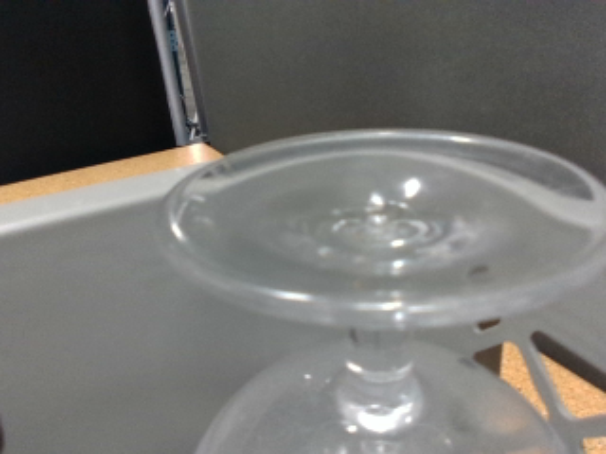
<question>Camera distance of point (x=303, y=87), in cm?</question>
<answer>50.9 cm.</answer>
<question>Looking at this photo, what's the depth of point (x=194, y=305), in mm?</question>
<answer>166 mm.</answer>
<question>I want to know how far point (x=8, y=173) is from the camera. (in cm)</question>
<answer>67.5 cm.</answer>
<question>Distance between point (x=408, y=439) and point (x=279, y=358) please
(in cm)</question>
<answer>8.5 cm.</answer>
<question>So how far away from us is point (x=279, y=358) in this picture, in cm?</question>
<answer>18.6 cm.</answer>
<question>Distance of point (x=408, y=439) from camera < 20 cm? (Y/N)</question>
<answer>Y.</answer>
